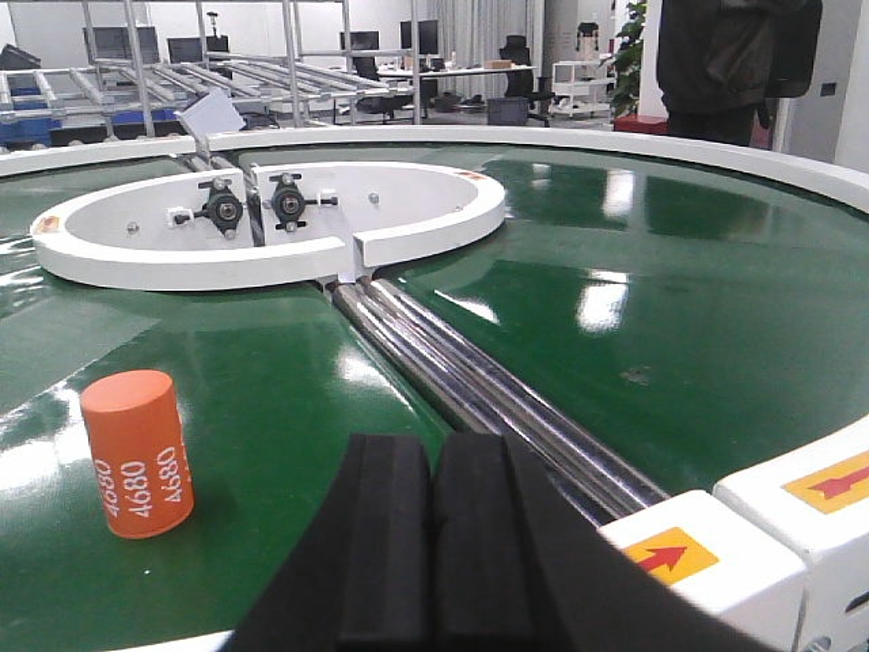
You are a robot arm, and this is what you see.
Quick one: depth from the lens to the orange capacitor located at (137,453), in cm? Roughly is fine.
~34cm
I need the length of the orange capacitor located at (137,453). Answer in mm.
~86mm
